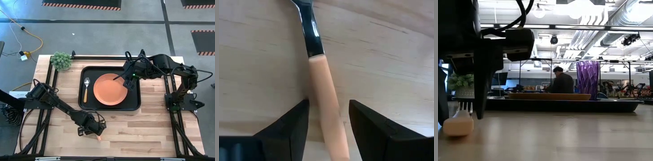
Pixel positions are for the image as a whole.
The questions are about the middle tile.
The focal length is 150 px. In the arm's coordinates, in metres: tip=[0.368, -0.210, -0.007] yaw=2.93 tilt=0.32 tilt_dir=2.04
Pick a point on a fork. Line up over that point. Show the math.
Fork: pixel (323, 85)
Where the gripper would land: (330, 107)
Offset right in the picture ≈ -0.006 m
Offset up in the picture ≈ 0.020 m
Picture right, in the arm's axes = (cos(yaw), sin(yaw)) = (cos(2.93), sin(2.93)) = (-0.978, 0.210)
Picture up, in the arm's axes = (-sin(yaw), cos(yaw)) = (-0.210, -0.978)
Move = offset right × picture right + offset up × picture up = -0.006 × (-0.978, 0.210) + 0.020 × (-0.210, -0.978) = (0.002, -0.021) m
Target = tip + move = (0.368, -0.210) + (0.002, -0.021) = (0.370, -0.231) m
Distance to move = √(0.002² + (-0.021)²) = 0.021 m
Lined up before moving (within 0.02 m)? 0.021 ≥ 0.02, so no
